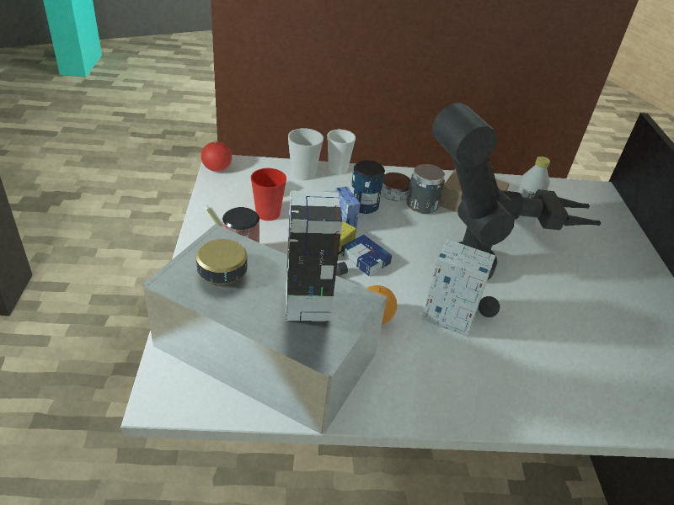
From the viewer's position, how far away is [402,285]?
4.099ft

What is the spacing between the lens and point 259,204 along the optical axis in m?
1.348

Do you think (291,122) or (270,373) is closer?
(270,373)

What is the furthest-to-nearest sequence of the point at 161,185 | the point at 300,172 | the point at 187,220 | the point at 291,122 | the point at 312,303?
the point at 161,185, the point at 291,122, the point at 300,172, the point at 187,220, the point at 312,303

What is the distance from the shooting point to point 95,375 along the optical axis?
173.3 cm

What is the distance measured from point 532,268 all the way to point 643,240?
33.9cm

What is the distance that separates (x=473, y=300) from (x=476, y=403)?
18.6 centimetres

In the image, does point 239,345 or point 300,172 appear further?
point 300,172

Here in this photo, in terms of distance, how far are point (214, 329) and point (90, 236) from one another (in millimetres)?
1459

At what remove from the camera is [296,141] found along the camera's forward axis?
4.963ft

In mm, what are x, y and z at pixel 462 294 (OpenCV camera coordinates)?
(232, 77, 1097)

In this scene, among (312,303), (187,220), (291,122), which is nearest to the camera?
(312,303)

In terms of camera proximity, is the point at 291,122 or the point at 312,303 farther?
the point at 291,122

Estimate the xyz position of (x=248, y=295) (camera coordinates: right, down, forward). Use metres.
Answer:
(-0.145, 0.070, 0.978)

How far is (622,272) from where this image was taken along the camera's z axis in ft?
4.429

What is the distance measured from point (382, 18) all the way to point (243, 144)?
57.8 centimetres

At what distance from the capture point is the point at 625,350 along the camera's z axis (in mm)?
1164

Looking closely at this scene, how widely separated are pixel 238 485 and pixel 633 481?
0.987 metres

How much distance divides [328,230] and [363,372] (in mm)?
346

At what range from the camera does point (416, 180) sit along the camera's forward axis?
1.411 meters

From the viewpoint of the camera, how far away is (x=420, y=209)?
1.440 metres

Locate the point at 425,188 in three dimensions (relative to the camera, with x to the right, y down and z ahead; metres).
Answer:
(0.210, -0.150, 1.401)

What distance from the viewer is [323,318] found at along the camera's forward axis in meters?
0.944
